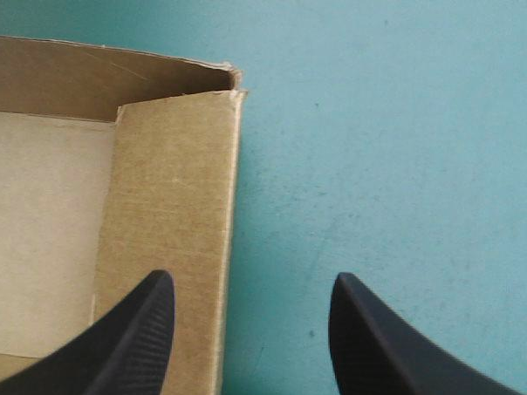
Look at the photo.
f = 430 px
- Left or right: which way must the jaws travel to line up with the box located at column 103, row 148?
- left
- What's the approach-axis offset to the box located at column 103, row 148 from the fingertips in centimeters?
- 21.6 centimetres
